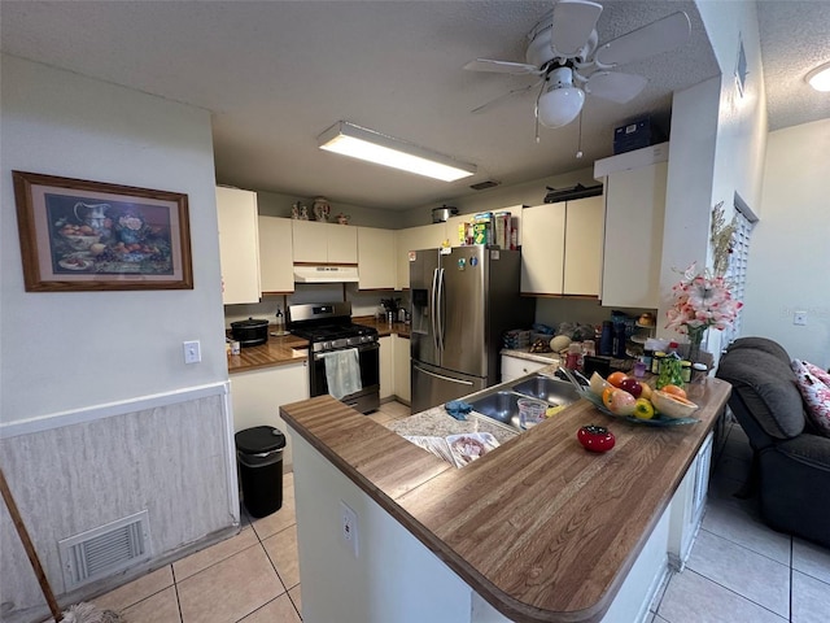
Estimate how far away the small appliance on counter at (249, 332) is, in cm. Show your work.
Endpoints: (230, 332), (268, 332)
Actual size ≈ 34.0 cm
Apparent size = 268 - 230 = 38 px
Focal length ≈ 330 px
Distance = focal length · actual size / apparent size = 330 · 34.0 / 38 = 295.3 cm
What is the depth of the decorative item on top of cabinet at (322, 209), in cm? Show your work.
Endpoints: (321, 197), (321, 222)
Actual size ≈ 27.8 cm
Apparent size = 222 - 197 = 25 px
Distance = focal length · actual size / apparent size = 330 · 27.8 / 25 = 367.0 cm
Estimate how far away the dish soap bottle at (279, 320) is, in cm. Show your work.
Endpoints: (280, 309), (277, 336)
Actual size ≈ 29.7 cm
Apparent size = √((280 - 277)² + (336 - 309)²) = 27 px
Distance = focal length · actual size / apparent size = 330 · 29.7 / 27 = 363.0 cm
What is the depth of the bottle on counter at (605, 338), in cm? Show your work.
Endpoints: (607, 320), (605, 356)
Actual size ≈ 26.1 cm
Apparent size = √((607 - 605)² + (356 - 320)²) = 36 px
Distance = focal length · actual size / apparent size = 330 · 26.1 / 36 = 239.2 cm
